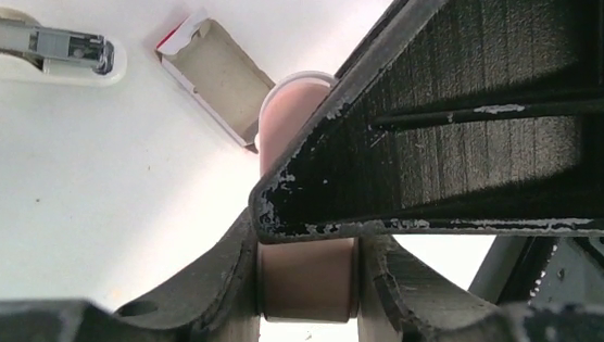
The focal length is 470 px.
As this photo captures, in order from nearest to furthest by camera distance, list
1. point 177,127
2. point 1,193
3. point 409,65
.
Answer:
point 409,65, point 1,193, point 177,127

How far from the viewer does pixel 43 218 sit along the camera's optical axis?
224mm

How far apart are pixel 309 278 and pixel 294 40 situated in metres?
0.221

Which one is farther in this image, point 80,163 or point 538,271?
point 538,271

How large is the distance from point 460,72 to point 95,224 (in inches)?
7.91

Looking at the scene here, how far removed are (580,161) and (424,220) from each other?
0.098ft

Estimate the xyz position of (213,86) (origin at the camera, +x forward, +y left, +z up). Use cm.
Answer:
(26.2, 4.9, 4.7)

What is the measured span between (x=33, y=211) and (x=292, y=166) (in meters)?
0.184

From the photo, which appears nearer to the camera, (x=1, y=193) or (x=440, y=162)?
(x=440, y=162)

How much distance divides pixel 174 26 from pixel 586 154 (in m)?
0.234

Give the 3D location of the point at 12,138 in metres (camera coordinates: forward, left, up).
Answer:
(0.227, 0.138, 0.016)

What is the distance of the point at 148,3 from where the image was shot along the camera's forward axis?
0.263m

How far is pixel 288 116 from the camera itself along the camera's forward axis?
10.6 centimetres

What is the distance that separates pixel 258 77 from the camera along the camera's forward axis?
0.271 m

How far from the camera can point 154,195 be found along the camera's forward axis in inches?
9.53

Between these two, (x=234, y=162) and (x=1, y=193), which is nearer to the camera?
(x=1, y=193)

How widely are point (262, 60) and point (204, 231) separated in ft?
0.347

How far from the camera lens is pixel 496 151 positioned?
0.085m

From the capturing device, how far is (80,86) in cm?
24.2

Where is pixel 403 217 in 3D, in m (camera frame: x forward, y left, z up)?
(0.089, -0.019, -0.009)

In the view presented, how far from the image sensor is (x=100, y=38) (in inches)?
9.22

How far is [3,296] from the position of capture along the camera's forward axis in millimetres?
213

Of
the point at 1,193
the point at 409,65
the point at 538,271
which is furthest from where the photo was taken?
the point at 538,271
